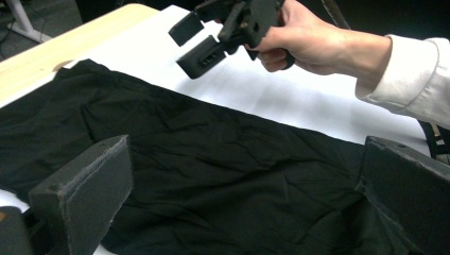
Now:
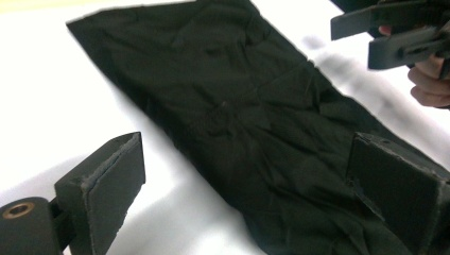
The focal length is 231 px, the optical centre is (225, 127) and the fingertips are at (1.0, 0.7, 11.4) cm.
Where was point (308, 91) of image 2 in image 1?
[154, 116]
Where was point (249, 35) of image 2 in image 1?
[101, 90]
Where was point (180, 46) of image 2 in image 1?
[38, 127]
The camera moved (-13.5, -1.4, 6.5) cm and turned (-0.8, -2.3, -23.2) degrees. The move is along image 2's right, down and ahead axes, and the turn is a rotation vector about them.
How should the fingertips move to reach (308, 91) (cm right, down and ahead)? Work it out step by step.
Match in image 1: (154, 116)
Lens distortion: small
With the camera's turn undone = (154, 116) rotated by (0.8, 2.3, 23.2) degrees = (174, 88)
Parallax in x = 174 - 308 = -134 px
Pixels from centre = 174 - 225 = -51 px
Depth = (focal length * move right - pixels from centre * move ahead) / parallax = (231 * (-13.5) - (-51) * 6.5) / (-134) = (-3118.5 - (-331.5)) / (-134) = -2787 / (-134) = 20.8 cm
Right of the camera = (x - centre x) * depth / focal length = (308 - 225) * 20.8 / 231 = 7.5 cm
Down from the camera = (y - centre y) * depth / focal length = (91 - 127) * 20.8 / 231 = -3.2 cm
Offset = (right, down, depth) - fingertips = (7.5, -3.2, 20.8) - (1.0, 0.7, 11.4) = (6.5, -3.9, 9.4) cm
Would closing now pinch that exact spot? no
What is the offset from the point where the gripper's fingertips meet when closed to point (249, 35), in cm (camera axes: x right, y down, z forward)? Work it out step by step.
Match in image 1: (101, 90)
Lens distortion: small
With the camera's turn undone = (101, 90) rotated by (0.8, 2.3, 23.2) degrees = (137, 44)
Parallax in x = 137 - 249 = -112 px
Pixels from centre = 137 - 225 = -88 px
Depth = (focal length * move right - pixels from centre * move ahead) / parallax = (231 * (-13.5) - (-88) * 6.5) / (-112) = (-3118.5 - (-572)) / (-112) = -2546.5 / (-112) = 22.7 cm
Right of the camera = (x - centre x) * depth / focal length = (249 - 225) * 22.7 / 231 = 2.4 cm
Down from the camera = (y - centre y) * depth / focal length = (35 - 127) * 22.7 / 231 = -9.0 cm
Offset = (right, down, depth) - fingertips = (2.4, -9.0, 22.7) - (1.0, 0.7, 11.4) = (1.4, -9.7, 11.3) cm
Would closing now pinch that exact spot? no
